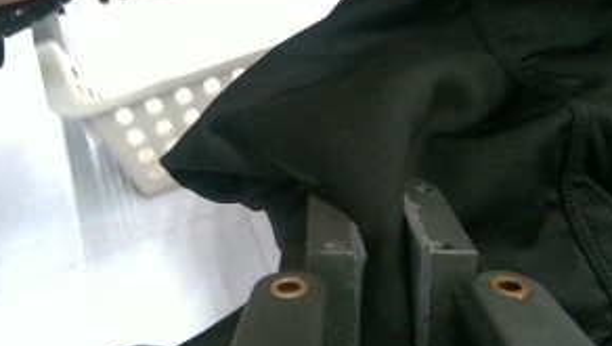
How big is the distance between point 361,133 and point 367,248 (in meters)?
0.025

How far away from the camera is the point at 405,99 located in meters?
0.104

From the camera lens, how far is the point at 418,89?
0.109m

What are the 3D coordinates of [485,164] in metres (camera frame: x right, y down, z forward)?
(0.047, -0.002, 0.118)

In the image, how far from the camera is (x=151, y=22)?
1.251 ft

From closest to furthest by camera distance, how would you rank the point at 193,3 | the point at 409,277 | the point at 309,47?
the point at 409,277
the point at 309,47
the point at 193,3

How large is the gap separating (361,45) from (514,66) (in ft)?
0.147

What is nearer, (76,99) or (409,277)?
(409,277)

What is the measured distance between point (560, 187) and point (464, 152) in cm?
2.9

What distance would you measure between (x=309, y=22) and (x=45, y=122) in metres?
0.208

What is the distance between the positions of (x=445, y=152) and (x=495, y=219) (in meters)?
0.022

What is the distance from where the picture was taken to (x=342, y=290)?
79 mm

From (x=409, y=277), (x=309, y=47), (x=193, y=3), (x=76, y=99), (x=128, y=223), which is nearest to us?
(x=409, y=277)

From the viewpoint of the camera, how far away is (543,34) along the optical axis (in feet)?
0.447

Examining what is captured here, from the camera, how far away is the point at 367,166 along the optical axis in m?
0.094

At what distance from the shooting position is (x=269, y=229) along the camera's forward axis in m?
0.265

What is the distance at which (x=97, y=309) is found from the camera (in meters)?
0.241

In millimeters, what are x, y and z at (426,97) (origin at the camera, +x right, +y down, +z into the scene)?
(30, -19, 113)

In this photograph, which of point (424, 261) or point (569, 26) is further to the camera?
point (569, 26)

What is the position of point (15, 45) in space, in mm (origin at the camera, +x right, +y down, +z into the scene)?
(-239, -105, 388)

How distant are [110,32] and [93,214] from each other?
6.83 inches

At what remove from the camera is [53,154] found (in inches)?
12.28

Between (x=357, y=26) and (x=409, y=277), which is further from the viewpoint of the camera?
(x=357, y=26)
